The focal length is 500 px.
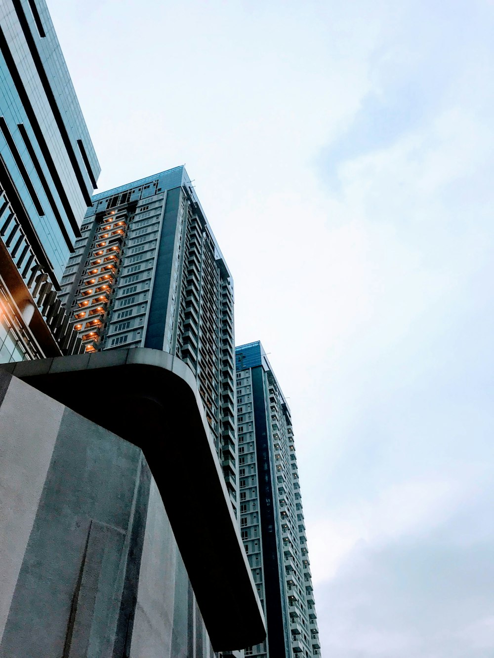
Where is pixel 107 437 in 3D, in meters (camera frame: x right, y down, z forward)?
(-3.35, 2.62, 12.12)

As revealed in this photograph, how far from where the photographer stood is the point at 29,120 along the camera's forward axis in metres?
42.4

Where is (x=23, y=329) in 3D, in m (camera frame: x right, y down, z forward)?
(-11.58, 0.05, 26.14)

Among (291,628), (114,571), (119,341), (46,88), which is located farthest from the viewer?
(291,628)

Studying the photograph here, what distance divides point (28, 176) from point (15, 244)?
8.94 meters

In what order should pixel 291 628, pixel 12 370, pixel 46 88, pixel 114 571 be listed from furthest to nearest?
pixel 291 628 → pixel 46 88 → pixel 12 370 → pixel 114 571

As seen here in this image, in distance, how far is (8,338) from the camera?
24.4 m

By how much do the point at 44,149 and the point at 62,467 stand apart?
41207mm

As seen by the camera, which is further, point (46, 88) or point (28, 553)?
point (46, 88)

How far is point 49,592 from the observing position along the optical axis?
9508 mm

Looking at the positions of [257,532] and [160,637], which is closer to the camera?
[160,637]

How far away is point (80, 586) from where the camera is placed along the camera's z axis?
32.7 feet

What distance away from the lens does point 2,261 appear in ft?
76.8

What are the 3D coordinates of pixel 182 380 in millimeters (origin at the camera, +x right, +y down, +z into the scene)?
(-2161, 1709, 16750)

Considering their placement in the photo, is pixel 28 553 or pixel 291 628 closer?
pixel 28 553

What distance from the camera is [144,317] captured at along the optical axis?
2307 inches

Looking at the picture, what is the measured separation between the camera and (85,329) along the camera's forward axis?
6112 centimetres

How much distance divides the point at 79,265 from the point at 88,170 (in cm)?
1975

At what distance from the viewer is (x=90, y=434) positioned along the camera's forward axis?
11805 millimetres

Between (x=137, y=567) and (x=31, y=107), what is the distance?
42.3m

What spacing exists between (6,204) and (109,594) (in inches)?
1191

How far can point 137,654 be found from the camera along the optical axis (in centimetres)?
1084

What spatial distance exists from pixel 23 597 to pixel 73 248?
4529 centimetres
